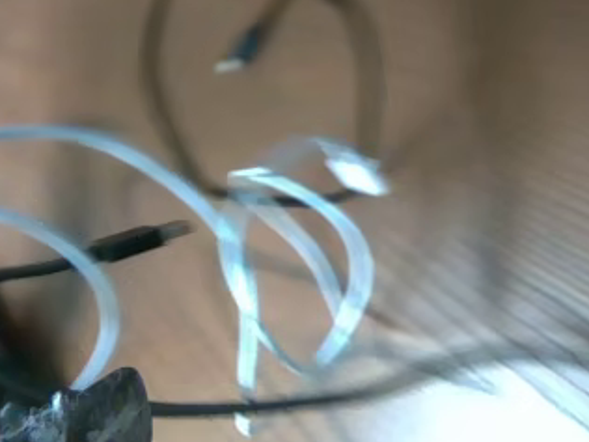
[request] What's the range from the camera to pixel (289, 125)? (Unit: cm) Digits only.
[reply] 33.2
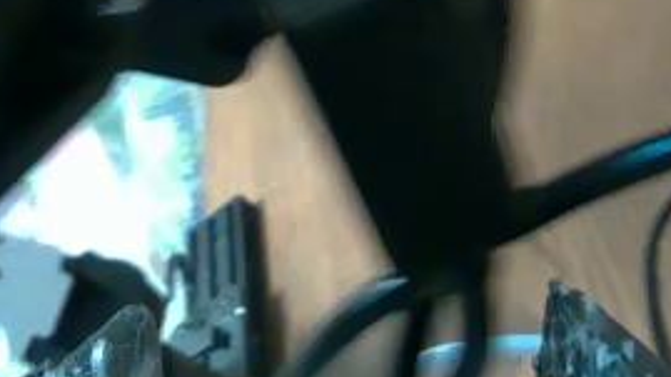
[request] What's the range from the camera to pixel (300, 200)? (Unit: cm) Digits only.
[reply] 62.6
